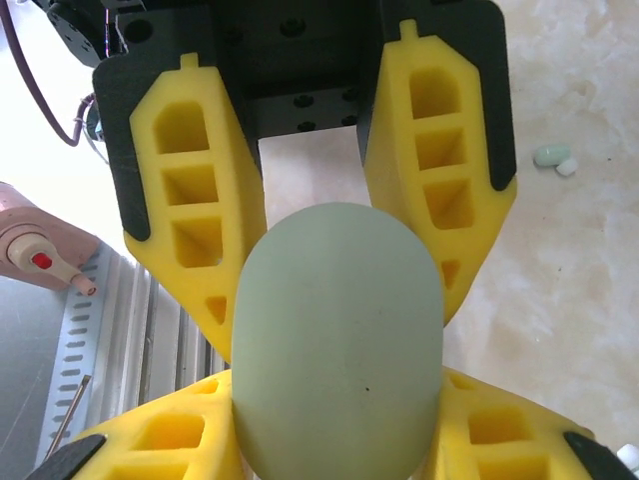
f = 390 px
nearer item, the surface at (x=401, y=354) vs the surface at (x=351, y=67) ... The surface at (x=401, y=354)
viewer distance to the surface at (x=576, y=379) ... 225 millimetres
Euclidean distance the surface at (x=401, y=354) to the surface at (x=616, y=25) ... 369 millimetres
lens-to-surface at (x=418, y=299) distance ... 72 millimetres
